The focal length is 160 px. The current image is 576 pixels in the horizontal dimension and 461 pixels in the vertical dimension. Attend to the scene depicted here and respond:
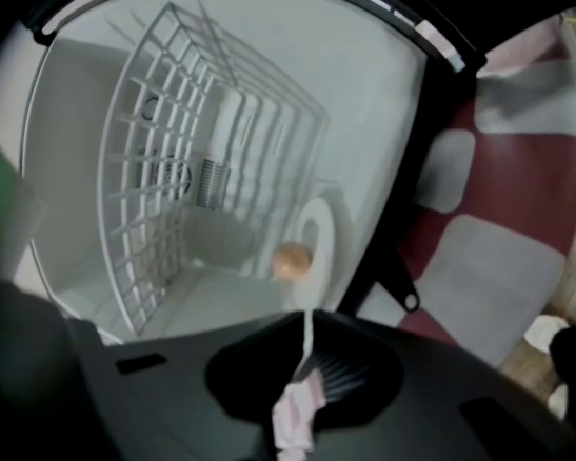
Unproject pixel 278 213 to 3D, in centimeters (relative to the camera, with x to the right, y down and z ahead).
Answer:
(-1.8, -3.3, 30.1)

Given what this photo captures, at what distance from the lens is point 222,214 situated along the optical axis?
29.5 cm

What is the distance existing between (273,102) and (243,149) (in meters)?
0.096

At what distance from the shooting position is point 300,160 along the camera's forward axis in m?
0.271

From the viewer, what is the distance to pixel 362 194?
110 mm

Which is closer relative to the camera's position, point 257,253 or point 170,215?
point 170,215

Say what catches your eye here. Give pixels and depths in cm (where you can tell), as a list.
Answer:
- brown egg (294, 260): 15.4 cm
- wire shelf (177, 160)

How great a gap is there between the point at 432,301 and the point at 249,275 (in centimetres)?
31.9

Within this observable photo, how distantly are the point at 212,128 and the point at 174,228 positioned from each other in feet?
0.592

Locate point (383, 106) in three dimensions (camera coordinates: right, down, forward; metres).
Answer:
(0.073, -0.099, 0.093)

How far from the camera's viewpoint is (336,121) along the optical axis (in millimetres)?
193

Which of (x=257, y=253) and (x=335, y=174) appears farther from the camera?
(x=257, y=253)

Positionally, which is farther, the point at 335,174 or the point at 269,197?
the point at 269,197

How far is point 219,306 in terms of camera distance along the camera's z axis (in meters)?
0.239

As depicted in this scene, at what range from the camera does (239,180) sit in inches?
10.94

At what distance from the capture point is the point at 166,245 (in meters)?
0.220

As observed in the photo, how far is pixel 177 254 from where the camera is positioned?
261 mm

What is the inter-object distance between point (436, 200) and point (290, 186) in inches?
9.08
